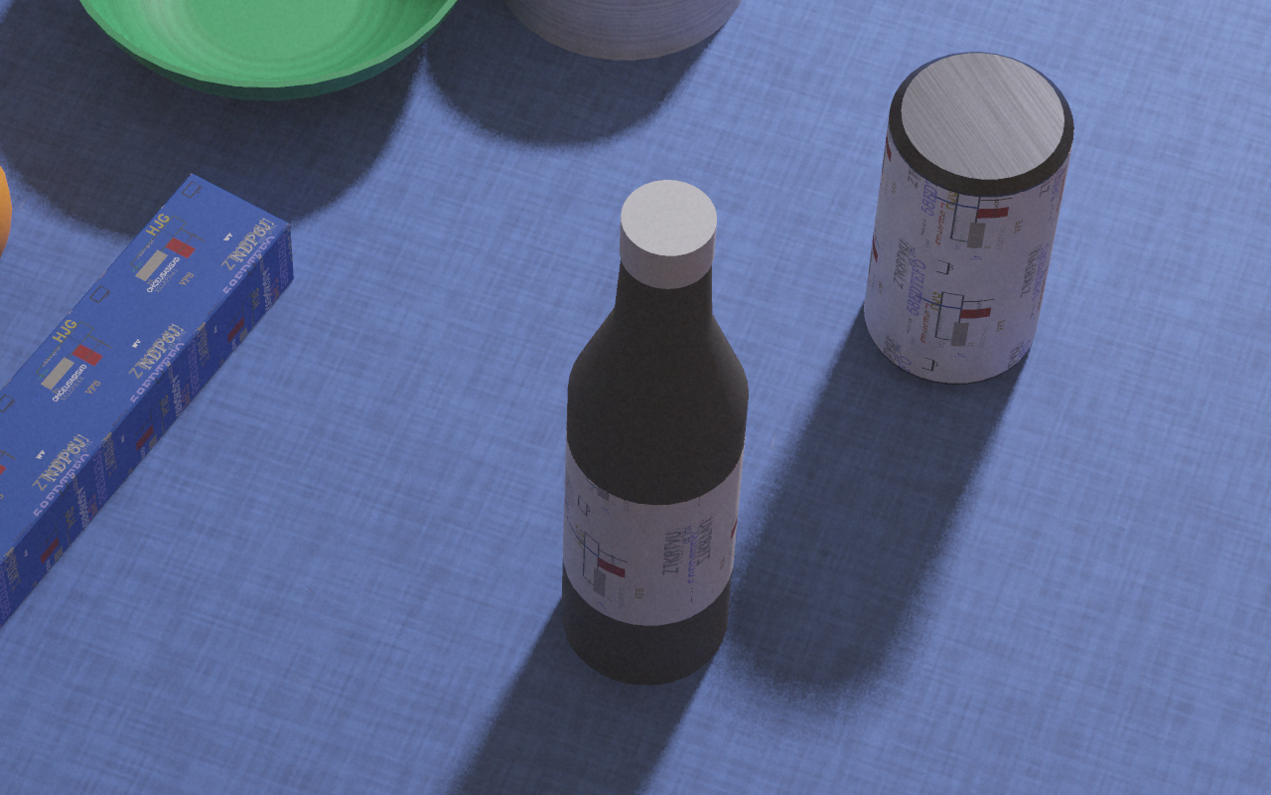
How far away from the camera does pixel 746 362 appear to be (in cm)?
146.9

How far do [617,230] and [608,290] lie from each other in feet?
0.097

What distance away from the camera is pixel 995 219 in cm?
137.9

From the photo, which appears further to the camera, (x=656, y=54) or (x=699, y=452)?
(x=656, y=54)

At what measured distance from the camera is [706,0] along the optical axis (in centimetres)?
154.1

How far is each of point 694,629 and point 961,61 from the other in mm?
226

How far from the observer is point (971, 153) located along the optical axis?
137.4cm

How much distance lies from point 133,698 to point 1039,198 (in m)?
0.365

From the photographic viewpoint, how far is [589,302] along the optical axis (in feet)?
4.865

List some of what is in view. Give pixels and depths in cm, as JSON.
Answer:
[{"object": "bottle", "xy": [654, 454], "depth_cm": 127.0}]

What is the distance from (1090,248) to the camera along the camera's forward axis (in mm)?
1505

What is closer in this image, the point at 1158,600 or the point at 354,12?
the point at 1158,600

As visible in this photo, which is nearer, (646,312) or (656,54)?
(646,312)

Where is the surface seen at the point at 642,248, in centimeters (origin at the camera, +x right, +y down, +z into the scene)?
(0.2, -4.6, 120.7)

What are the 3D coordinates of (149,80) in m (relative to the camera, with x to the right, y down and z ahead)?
(-0.192, -0.125, 1.539)

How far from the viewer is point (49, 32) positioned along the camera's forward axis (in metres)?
1.552

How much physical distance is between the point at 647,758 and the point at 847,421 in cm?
16.4

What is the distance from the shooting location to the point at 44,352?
1.418 metres
